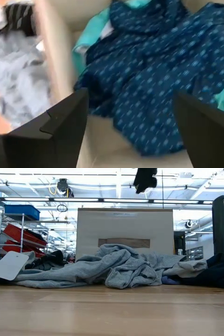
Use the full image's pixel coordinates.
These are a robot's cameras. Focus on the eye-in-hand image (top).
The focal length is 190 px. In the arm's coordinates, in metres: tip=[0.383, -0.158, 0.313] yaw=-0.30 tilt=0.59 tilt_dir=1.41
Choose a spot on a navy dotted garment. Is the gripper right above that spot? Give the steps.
Navy dotted garment: pixel (159, 70)
Going straight down, the gripper lands at: (131, 103)
Offset right in the image ≈ 0.036 m
Offset up in the image ≈ 0.040 m
Image right, in the arm's axes = (cos(yaw), sin(yaw)) = (cos(-0.30), sin(-0.30)) = (0.955, -0.296)
Image up, in the arm's axes = (-sin(yaw), cos(yaw)) = (0.296, 0.955)
Move = offset right × image right + offset up × image up = 0.036 × (0.955, -0.296) + 0.040 × (0.296, 0.955) = (0.046, 0.028) m
Target = tip + move = (0.383, -0.158) + (0.046, 0.028) = (0.429, -0.130) m
Length of the move = √(0.046² + 0.028²) = 0.054 m
Lined up (within 0.02 m)? 0.054 ≥ 0.02, so no
